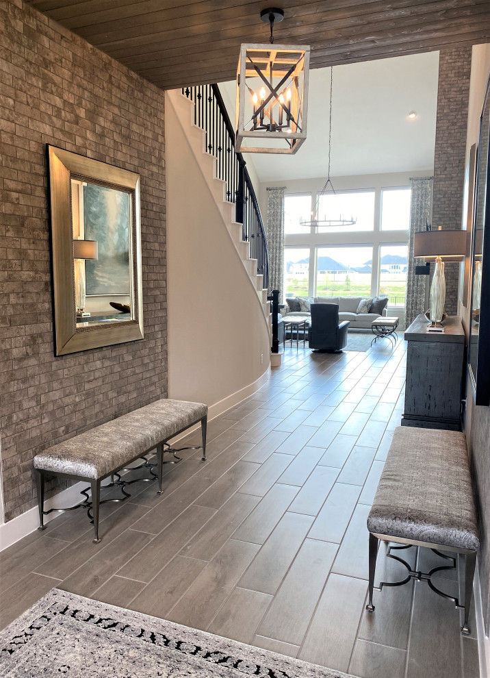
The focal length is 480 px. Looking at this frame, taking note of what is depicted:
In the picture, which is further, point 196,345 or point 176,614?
point 196,345

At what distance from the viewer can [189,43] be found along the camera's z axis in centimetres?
302

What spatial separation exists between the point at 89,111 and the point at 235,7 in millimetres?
1132

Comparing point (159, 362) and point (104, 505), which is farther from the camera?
point (159, 362)

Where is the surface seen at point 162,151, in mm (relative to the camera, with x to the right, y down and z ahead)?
(-672, -1526, 3951)

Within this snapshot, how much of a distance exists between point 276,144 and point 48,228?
30.0 ft

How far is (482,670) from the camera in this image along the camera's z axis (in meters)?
1.76

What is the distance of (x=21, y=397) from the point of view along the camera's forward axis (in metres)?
2.72

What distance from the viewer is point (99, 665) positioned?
6.03 ft

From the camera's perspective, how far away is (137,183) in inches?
141

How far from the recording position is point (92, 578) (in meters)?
2.37

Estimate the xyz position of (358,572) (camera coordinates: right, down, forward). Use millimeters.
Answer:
(572, 1177, 2447)

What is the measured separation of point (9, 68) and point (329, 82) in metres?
8.70

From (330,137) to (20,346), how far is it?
10.7 meters

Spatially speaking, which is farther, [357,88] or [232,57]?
[357,88]

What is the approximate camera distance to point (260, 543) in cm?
270

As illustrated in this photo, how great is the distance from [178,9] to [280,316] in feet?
33.2

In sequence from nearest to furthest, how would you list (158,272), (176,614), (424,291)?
(176,614) → (158,272) → (424,291)

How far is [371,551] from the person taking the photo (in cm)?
214

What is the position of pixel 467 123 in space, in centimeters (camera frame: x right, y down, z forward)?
(310, -300, 675)

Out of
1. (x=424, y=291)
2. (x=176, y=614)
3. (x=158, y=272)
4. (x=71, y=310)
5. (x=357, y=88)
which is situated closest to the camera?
(x=176, y=614)

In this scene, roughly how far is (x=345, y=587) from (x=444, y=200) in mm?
7486

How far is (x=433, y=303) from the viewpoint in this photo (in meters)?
4.29
